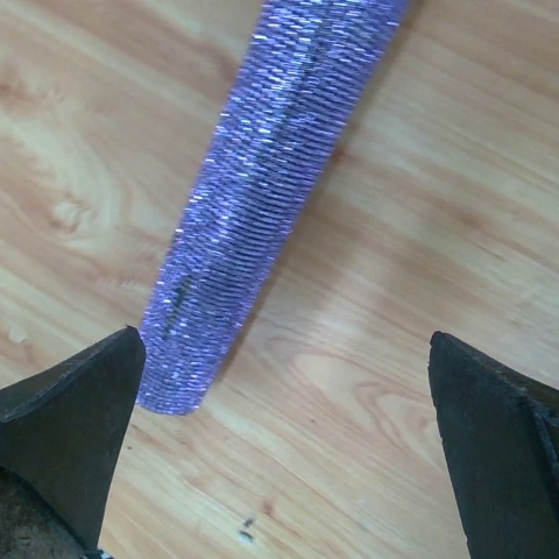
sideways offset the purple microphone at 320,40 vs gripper Right: 0.4 in.
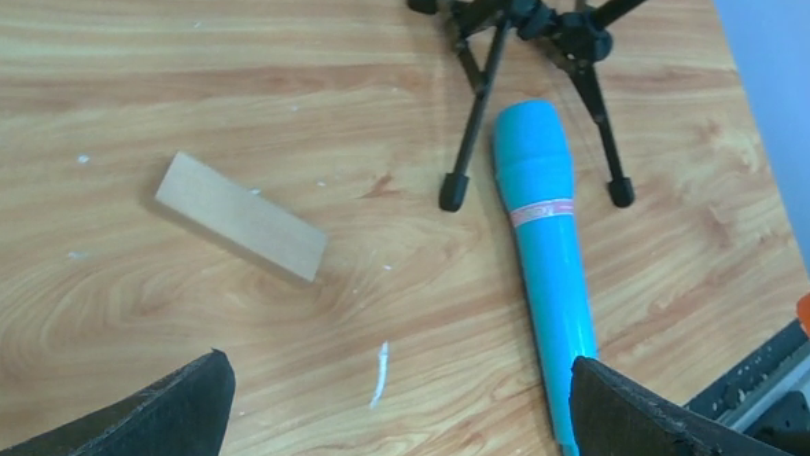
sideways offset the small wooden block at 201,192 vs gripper Left: 3.3 in.
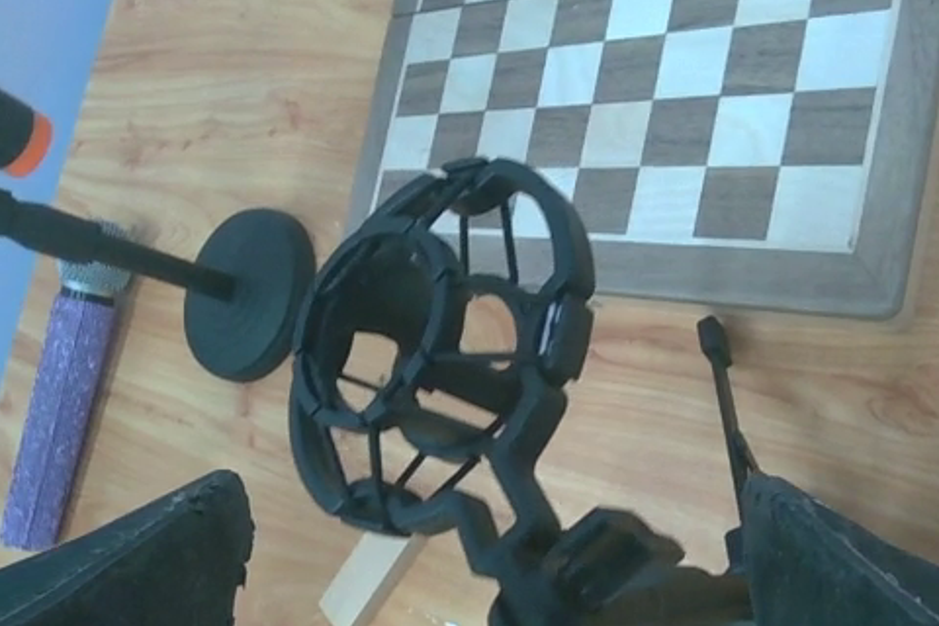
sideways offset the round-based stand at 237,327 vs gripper Left: 6.5 in.
